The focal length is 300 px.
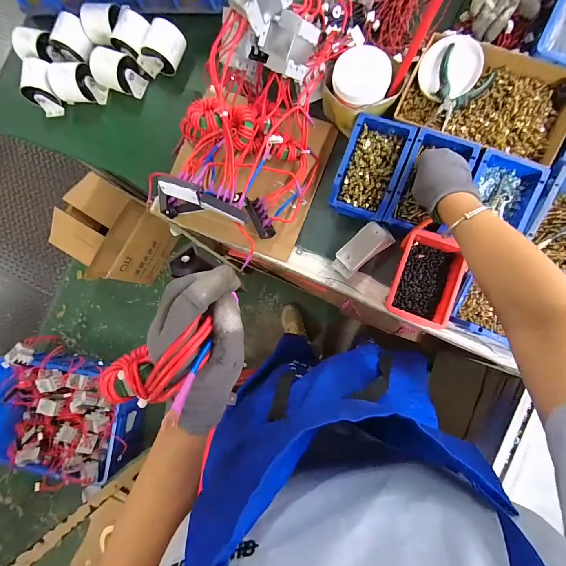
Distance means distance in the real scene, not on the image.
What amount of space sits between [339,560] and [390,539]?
0.03 meters

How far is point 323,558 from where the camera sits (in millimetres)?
172

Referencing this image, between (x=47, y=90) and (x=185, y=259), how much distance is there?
786 millimetres

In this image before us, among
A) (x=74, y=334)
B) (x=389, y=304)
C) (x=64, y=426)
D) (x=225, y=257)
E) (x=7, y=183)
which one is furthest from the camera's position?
(x=7, y=183)

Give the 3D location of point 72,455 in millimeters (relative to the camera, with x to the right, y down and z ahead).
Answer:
(-822, 673, 1185)

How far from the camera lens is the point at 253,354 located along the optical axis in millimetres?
1326

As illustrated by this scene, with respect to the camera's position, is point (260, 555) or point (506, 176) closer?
point (260, 555)

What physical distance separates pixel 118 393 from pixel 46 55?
900 millimetres

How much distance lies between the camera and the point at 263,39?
48.2cm

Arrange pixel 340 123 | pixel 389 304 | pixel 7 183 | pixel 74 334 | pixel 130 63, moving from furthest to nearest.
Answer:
pixel 7 183 > pixel 74 334 > pixel 130 63 > pixel 340 123 > pixel 389 304

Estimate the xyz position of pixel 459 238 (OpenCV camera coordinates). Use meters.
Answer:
(0.214, -0.054, 0.368)

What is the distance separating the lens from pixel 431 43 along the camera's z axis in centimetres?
53.5

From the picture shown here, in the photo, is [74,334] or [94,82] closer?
[94,82]

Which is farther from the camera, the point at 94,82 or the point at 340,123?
the point at 94,82

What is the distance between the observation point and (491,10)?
532 millimetres

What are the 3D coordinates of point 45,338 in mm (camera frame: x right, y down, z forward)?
(-1119, 260, 1430)

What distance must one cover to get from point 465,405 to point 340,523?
0.94m

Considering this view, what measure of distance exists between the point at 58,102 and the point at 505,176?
98.9 cm

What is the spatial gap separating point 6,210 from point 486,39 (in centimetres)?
211.7

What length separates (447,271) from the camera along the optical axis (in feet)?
1.74

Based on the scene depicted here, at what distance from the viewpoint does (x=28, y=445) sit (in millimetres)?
1222

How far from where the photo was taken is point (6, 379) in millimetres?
1289

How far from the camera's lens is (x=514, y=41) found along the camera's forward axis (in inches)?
21.67
